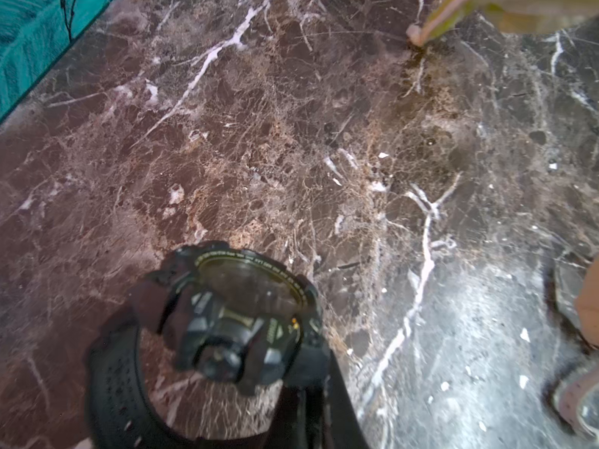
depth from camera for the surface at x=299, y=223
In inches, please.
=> 8.0
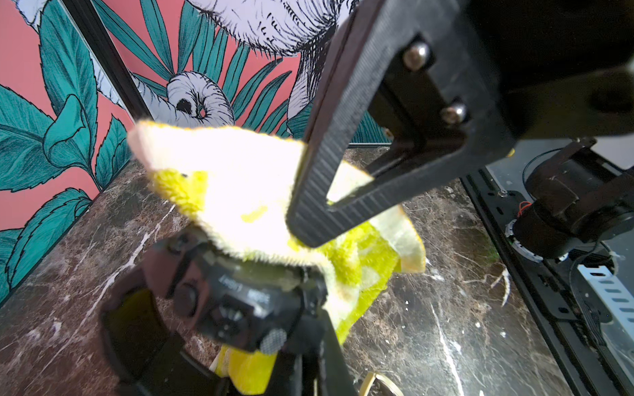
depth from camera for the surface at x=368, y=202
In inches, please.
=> 3.0
